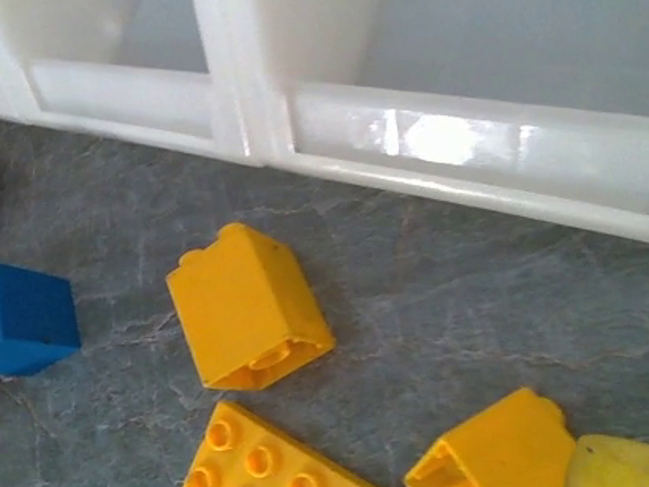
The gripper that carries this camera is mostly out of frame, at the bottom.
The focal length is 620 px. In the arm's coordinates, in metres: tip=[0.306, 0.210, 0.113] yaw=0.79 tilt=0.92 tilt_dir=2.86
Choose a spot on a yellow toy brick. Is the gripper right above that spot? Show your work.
Yellow toy brick: at (249, 313)
Going straight down, the gripper lands at: (418, 454)
Error right in the image ≈ -0.042 m
Error up in the image ≈ 0.038 m
Image right, in the arm's axes = (cos(yaw), sin(yaw)) = (cos(0.79), sin(0.79)) = (0.704, 0.710)
Image up, in the arm's axes = (-sin(yaw), cos(yaw)) = (-0.710, 0.704)
Move = error right * image right + error up * image up = -0.042 * (0.704, 0.710) + 0.038 * (-0.710, 0.704) = (-0.057, -0.003) m
Target = tip + move = (0.306, 0.210) + (-0.057, -0.003) = (0.249, 0.207) m
Distance to move = sqrt((-0.057)^2 + (-0.003)^2) = 0.057 m
Lined up (within 0.02 m)? 0.057 >= 0.02, so no
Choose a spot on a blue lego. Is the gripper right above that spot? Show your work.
Blue lego: at (10, 321)
Going straight down, the gripper lands at: (418, 454)
Error right in the image ≈ -0.145 m
Error up in the image ≈ 0.045 m
Image right, in the arm's axes = (cos(yaw), sin(yaw)) = (cos(0.79), sin(0.79)) = (0.704, 0.710)
Image up, in the arm's axes = (-sin(yaw), cos(yaw)) = (-0.710, 0.704)
Move = error right * image right + error up * image up = -0.145 * (0.704, 0.710) + 0.045 * (-0.710, 0.704) = (-0.134, -0.071) m
Target = tip + move = (0.306, 0.210) + (-0.134, -0.071) = (0.172, 0.139) m
Distance to move = sqrt((-0.134)^2 + (-0.071)^2) = 0.152 m
Lined up (within 0.02 m)? 0.152 >= 0.02, so no
